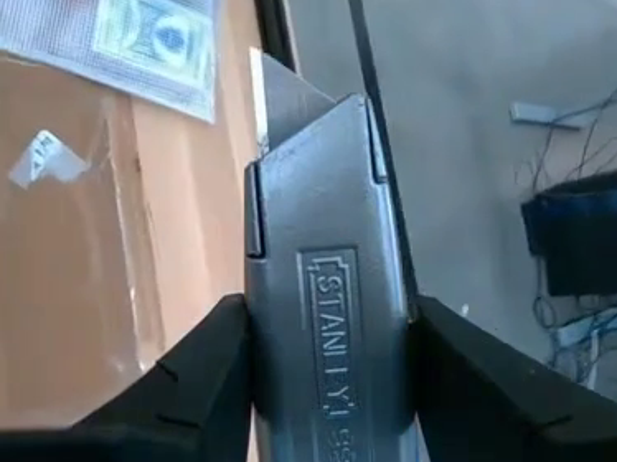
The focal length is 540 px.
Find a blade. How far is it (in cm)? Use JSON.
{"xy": [292, 104], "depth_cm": 10.6}
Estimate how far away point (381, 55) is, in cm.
190.8
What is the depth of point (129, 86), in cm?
41.9
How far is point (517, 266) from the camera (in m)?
2.183
